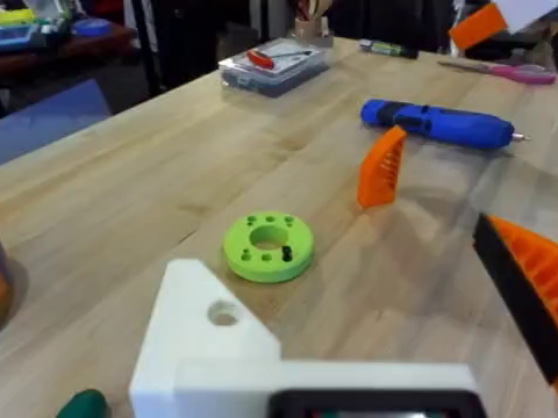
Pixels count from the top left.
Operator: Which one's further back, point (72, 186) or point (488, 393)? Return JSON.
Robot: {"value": "point (72, 186)"}
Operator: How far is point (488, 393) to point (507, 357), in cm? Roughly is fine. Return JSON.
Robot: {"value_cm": 4}
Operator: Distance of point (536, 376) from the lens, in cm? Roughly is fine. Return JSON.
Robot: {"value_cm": 31}
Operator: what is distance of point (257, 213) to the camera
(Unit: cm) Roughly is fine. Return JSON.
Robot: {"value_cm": 48}
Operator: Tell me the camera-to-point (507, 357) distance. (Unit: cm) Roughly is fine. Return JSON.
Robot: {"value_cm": 33}
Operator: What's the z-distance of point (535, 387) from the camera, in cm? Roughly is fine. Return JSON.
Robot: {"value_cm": 31}
